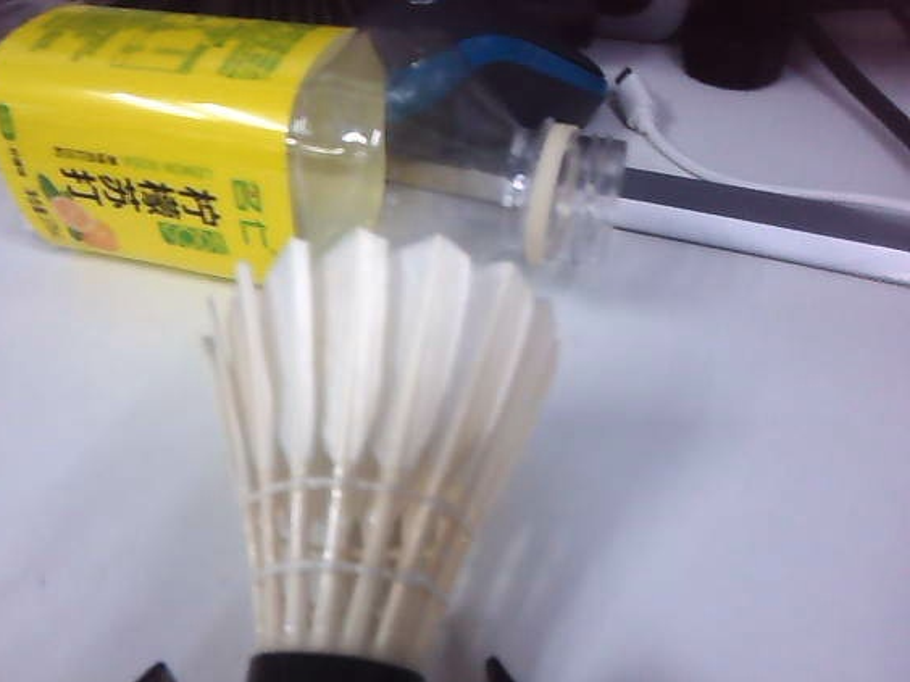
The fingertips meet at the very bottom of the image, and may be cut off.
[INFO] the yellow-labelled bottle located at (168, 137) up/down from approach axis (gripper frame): up by 4.3 centimeters
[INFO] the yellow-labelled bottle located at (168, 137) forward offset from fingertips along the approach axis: 10.6 centimeters
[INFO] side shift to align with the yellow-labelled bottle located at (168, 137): left by 4.6 centimeters
